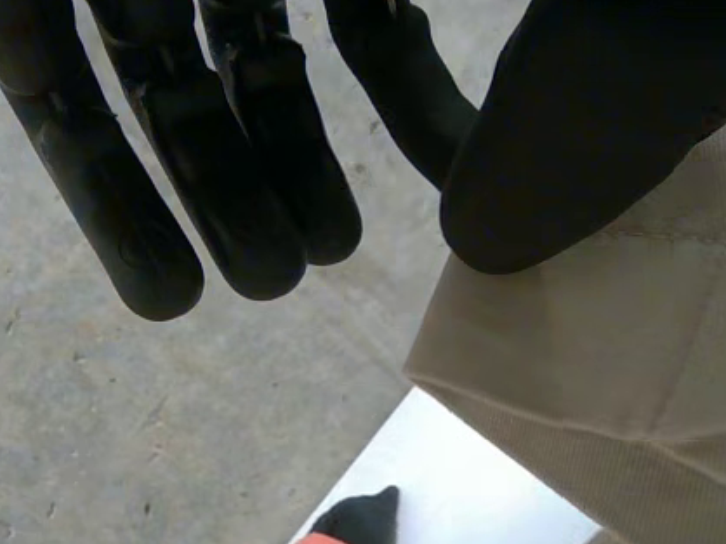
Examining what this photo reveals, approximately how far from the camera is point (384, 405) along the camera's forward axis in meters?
0.554

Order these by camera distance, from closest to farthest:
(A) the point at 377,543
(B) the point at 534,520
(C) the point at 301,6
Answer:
(B) the point at 534,520 < (A) the point at 377,543 < (C) the point at 301,6

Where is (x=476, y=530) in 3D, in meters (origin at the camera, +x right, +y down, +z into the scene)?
(0.055, 0.125, 0.323)

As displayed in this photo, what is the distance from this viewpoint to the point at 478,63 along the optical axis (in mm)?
619

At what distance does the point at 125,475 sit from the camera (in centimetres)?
48.5

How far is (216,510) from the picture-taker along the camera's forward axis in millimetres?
503

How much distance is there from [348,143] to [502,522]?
349 mm

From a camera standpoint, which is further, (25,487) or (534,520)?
(25,487)

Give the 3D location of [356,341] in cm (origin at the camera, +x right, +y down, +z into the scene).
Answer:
(-0.5, 5.7, 55.3)

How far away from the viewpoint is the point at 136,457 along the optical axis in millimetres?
489

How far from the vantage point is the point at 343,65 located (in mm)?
576

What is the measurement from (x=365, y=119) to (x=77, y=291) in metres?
0.268

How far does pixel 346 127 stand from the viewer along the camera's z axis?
0.572 m

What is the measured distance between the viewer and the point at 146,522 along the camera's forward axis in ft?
1.594

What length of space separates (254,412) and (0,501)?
0.613 feet

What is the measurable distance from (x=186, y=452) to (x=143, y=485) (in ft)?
0.127

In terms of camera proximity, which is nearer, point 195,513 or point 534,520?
point 534,520
